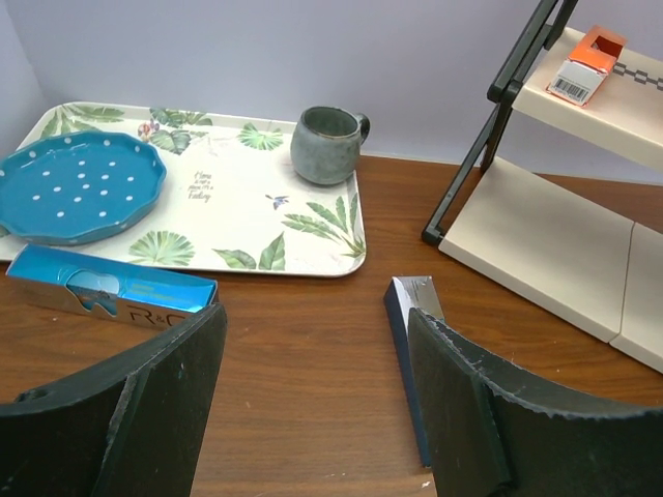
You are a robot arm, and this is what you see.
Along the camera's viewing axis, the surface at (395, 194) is 0.606 metres out.
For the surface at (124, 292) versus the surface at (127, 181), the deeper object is the surface at (127, 181).
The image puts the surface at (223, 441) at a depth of 0.349 metres.
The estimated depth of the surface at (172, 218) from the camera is 0.494 metres.
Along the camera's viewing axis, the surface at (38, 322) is 0.391 metres out.
